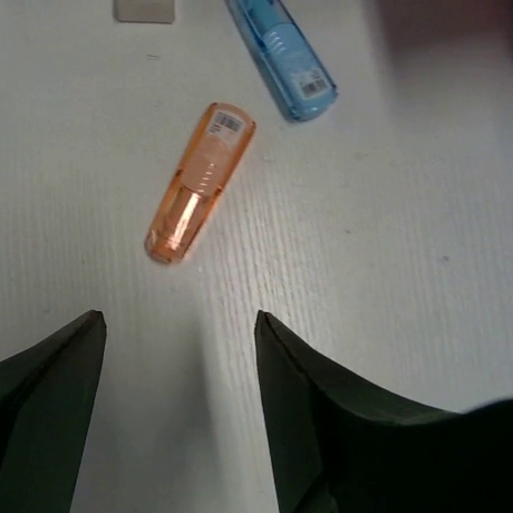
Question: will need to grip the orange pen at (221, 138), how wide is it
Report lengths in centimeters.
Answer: 2.5

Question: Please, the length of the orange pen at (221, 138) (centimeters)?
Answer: 8.6

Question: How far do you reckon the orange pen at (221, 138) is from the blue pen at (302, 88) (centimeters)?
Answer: 5.0

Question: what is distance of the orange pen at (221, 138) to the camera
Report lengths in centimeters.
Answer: 21.6

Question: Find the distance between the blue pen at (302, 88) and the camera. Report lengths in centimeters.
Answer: 22.0

